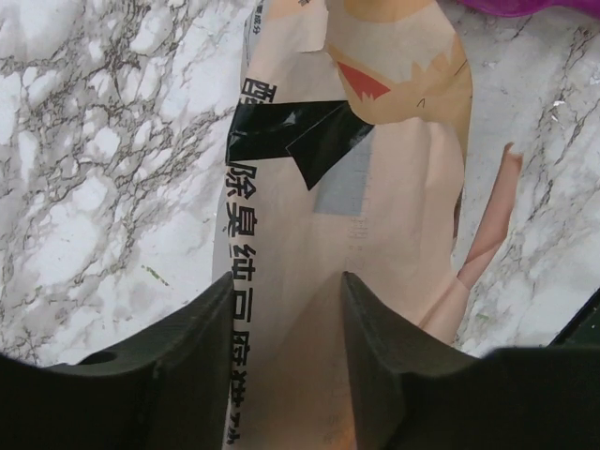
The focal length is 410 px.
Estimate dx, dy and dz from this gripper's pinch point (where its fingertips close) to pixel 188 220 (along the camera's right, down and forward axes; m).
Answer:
(-0.083, -0.024, 0.168)

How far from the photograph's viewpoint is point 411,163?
0.484 feet

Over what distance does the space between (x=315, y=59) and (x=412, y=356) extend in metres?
0.095

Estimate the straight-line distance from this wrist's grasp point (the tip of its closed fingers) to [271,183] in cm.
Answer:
4.0

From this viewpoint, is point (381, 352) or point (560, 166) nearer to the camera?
point (381, 352)

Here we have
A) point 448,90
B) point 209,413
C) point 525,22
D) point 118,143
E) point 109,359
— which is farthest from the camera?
point 118,143

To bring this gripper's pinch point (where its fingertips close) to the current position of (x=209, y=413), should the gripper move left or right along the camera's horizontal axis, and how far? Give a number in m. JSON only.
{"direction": "left", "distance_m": 0.017}

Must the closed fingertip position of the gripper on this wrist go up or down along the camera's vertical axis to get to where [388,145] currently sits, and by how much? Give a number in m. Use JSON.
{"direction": "up", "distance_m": 0.049}

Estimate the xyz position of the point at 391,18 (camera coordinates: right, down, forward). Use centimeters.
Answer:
(3.9, -8.8, 17.2)

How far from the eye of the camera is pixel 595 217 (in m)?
0.265

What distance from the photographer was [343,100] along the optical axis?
0.136m

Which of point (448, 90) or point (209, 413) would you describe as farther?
point (448, 90)

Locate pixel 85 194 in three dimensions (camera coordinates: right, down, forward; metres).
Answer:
(-0.173, -0.025, 0.330)

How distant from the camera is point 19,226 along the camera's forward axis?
0.346m

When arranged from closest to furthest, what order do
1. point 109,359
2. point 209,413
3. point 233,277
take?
point 109,359
point 209,413
point 233,277

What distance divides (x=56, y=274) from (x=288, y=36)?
317 millimetres

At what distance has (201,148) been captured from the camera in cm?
30.8

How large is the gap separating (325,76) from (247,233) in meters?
0.056

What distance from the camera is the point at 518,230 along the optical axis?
0.902 ft

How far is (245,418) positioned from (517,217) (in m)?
0.233

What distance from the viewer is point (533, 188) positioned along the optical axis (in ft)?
0.884

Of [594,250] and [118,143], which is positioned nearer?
[594,250]

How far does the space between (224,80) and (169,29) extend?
0.182ft

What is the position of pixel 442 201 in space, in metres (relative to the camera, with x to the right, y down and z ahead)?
(0.054, -0.009, 0.154)

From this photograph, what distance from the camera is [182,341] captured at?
0.275 feet

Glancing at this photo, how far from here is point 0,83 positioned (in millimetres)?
330

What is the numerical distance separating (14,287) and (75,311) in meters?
0.061
